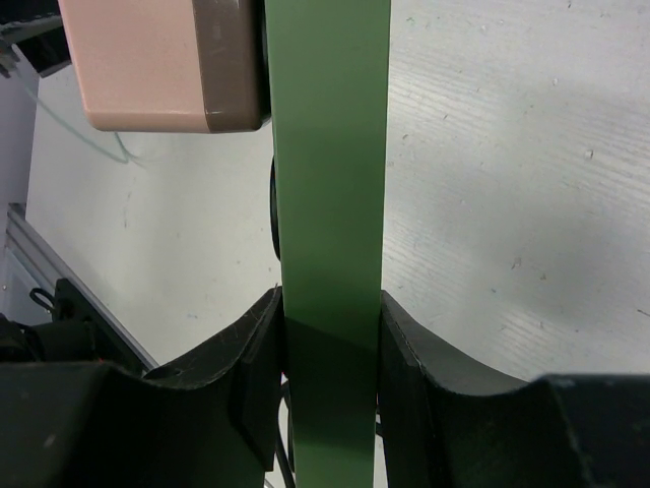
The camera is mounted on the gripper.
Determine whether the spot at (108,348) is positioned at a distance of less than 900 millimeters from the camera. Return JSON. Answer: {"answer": true}
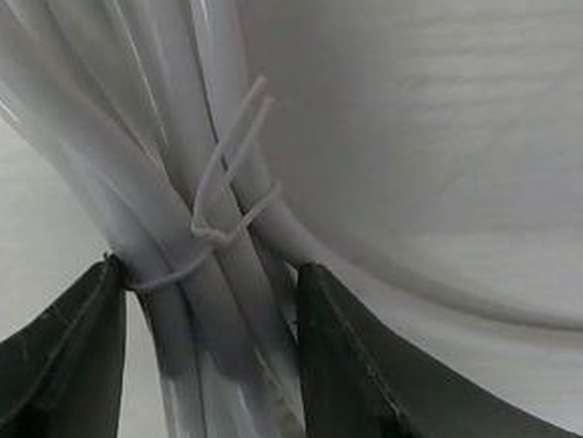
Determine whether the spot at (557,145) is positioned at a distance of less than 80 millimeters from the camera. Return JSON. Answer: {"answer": false}
